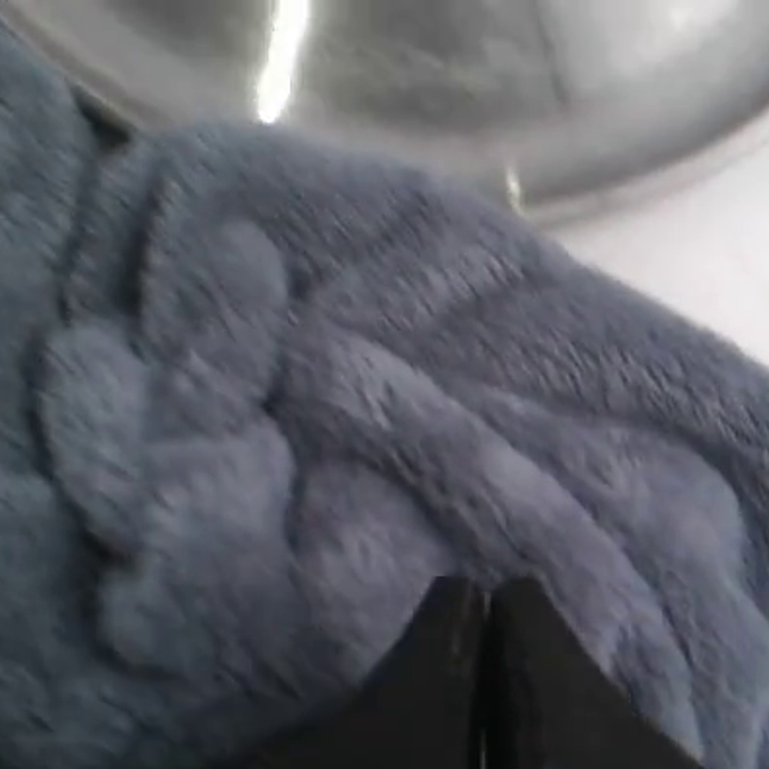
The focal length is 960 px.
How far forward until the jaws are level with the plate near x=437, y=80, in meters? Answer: Something like 0.130 m.
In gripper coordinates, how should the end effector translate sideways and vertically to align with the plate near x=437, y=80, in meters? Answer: Shift 0.008 m to the left and 0.071 m up.
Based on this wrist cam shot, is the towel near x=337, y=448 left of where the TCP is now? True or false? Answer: True.
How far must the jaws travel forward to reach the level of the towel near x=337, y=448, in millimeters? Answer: Approximately 58 mm.
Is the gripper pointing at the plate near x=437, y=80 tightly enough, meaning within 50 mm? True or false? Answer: False.
